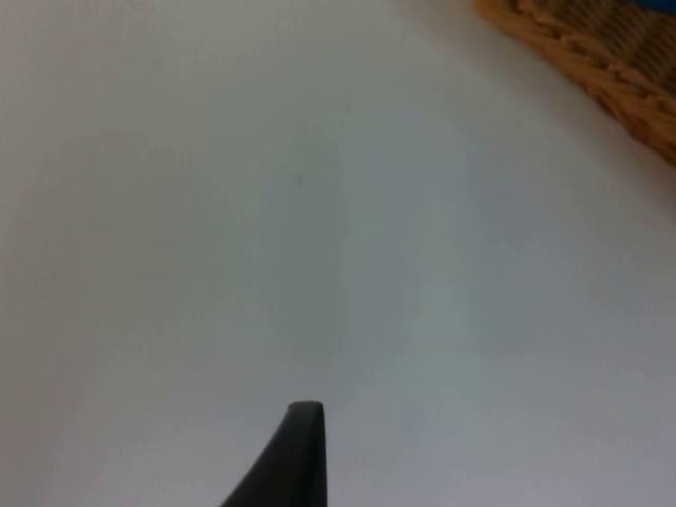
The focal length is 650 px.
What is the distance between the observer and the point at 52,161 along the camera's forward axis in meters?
0.36

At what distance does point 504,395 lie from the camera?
34.6 centimetres

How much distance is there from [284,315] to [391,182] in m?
0.10

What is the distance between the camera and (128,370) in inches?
13.30

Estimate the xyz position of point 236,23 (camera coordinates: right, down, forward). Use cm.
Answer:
(-6.1, -13.9, 37.6)

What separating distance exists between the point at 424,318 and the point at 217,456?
5.11 inches

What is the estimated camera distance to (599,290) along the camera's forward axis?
0.36 meters

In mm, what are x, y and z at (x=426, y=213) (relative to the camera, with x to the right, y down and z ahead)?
(47, -29, 363)

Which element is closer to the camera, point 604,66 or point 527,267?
point 604,66

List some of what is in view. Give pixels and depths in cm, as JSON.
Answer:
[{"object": "basket", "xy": [603, 63], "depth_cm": 32.2}]

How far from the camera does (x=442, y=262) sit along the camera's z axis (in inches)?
14.09

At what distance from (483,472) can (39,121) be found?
304 millimetres

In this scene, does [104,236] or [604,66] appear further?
[104,236]

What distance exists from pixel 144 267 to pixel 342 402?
0.420 ft

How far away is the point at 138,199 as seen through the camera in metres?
0.35

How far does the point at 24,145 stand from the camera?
35.7 cm

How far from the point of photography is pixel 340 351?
1.134 feet

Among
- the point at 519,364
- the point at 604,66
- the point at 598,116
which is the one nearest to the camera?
the point at 604,66
